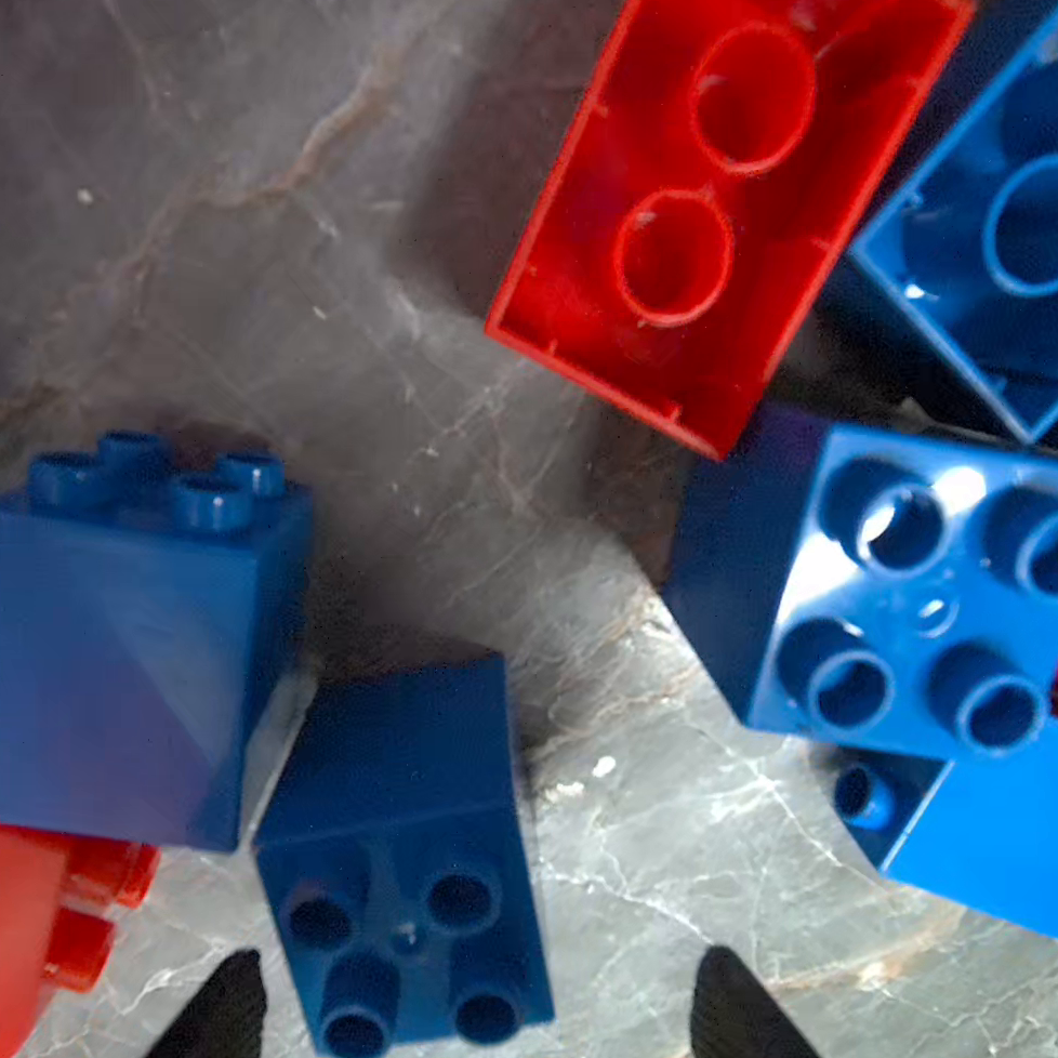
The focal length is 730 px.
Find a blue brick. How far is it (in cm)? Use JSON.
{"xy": [388, 840], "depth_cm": 8.2}
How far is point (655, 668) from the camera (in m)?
0.120
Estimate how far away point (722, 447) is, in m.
0.086
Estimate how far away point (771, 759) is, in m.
0.125
